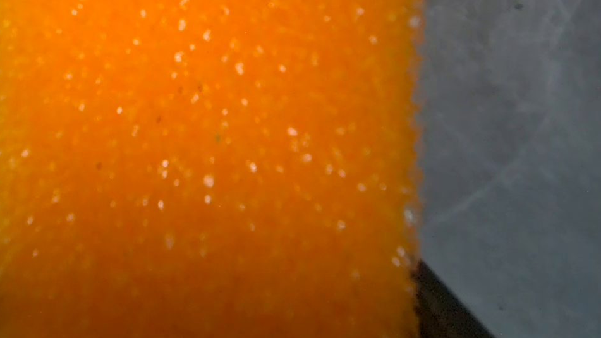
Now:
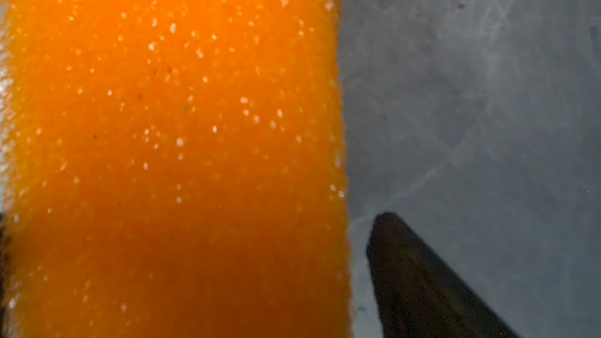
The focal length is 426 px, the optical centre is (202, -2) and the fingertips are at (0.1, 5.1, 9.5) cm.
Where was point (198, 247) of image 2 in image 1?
[222, 311]
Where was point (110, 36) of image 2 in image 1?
[124, 39]
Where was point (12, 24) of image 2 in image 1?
out of view
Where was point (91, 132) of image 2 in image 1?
[94, 160]
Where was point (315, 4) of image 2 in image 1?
[395, 17]
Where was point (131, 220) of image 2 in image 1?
[139, 272]
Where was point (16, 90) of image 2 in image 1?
out of view
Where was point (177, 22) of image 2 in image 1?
[212, 28]
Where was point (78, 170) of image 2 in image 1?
[73, 206]
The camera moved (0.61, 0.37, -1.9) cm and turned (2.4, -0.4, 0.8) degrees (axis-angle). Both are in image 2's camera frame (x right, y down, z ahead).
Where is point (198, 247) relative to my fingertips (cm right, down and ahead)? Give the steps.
Match in image 1: (222, 311)
Lens distortion: small
Corrected for the turn = (222, 311) rotated by (-2.4, 0.4, -0.8) degrees = (230, 339)
Shift in y = 339 − 247 = 92 px
Pixels from centre = 339 − (-2) = 341 px
Depth = (focal length × move down − pixels from centre × move ahead) / shift = (426 × 0.37 − 341 × (-1.9)) / 92 = (157.62 − (-647.9)) / 92 = 805.52 / 92 = 8.8 cm
Right of the camera ≈ -0.1 cm
Down from the camera ≈ 4.8 cm
From the fingertips = (right, down, depth) − fingertips = (-0.1, 4.8, 8.8) − (0.1, 5.1, 9.5) = (-0.2, -0.3, -0.7) cm
Between the fingers? yes
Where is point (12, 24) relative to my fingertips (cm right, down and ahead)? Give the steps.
Match in image 1: out of view, so can't triangulate
Depth by eye ≈ 8.7 cm
Right of the camera = (x − centre x) × depth / focal length = (12 − 202) × 8.7 / 426 = -3.9 cm
Down from the camera = (y − centre y) × depth / focal length = (24 − (-2)) × 8.7 / 426 = 0.5 cm
From the fingertips = (right, down, depth) − fingertips = (-3.9, 0.5, 8.7) − (0.1, 5.1, 9.5) = (-4.0, -4.6, -0.8) cm
Between the fingers? no
